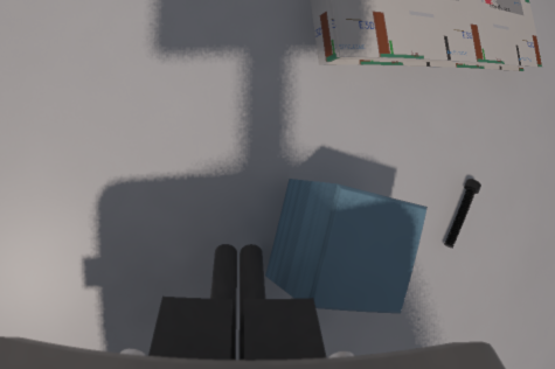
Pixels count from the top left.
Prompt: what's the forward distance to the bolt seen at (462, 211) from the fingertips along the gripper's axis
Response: That'd be 3.5 centimeters.

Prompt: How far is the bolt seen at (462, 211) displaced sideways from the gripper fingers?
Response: 9.8 centimeters to the right.

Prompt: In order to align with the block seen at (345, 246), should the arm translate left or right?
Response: right

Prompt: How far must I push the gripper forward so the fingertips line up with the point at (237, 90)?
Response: The point at (237, 90): 3.1 centimeters.

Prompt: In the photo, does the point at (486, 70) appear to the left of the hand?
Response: no

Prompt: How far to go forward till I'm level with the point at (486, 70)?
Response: About 7.3 centimeters.

